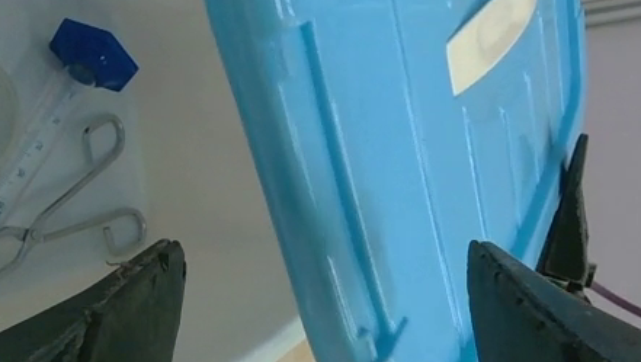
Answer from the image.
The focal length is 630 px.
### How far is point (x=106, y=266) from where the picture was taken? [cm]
Close to 43.0cm.

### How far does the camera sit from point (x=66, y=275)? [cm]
Its depth is about 39.6cm.

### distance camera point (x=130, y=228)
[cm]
Looks like 45.3cm.

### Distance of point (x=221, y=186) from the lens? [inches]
It's 21.8in away.

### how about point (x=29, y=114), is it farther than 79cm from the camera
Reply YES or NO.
NO.

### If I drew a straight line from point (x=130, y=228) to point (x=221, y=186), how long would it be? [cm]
roughly 11.7cm

